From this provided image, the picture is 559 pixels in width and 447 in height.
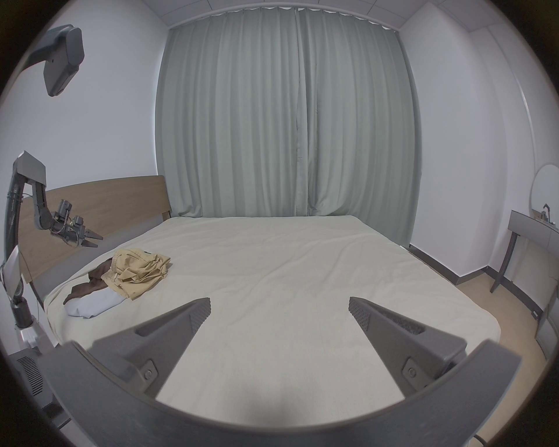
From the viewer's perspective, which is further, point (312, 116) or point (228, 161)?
point (228, 161)

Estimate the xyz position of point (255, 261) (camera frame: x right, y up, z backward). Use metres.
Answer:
(-0.109, -0.174, -0.681)

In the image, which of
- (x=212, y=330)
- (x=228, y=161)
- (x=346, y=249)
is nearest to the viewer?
(x=212, y=330)

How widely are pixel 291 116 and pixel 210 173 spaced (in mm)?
956

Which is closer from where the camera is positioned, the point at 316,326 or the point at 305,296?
the point at 316,326

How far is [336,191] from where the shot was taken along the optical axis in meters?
1.373

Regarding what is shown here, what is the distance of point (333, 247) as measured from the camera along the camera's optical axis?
810 mm

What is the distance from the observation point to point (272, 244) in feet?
2.849

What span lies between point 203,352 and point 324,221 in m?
1.200

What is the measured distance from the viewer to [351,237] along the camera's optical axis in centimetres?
94.2

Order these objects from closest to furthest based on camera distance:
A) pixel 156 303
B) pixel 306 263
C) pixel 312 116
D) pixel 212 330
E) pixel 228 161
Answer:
pixel 212 330 → pixel 156 303 → pixel 306 263 → pixel 312 116 → pixel 228 161

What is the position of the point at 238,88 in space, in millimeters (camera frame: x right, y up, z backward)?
(-381, 1257, -1081)

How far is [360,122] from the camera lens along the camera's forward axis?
116.0 centimetres

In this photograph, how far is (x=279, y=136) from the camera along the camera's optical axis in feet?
4.134

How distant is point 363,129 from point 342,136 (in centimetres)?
24.6

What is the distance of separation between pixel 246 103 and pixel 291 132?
51.3cm

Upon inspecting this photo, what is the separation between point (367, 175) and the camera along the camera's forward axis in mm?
1316

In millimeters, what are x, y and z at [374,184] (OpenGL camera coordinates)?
(956, 402, -1341)

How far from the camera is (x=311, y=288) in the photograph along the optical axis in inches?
19.61

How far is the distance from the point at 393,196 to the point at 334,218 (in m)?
0.722

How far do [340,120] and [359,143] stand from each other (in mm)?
271

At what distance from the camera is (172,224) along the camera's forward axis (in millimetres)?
1233

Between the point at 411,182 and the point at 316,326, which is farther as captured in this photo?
the point at 411,182
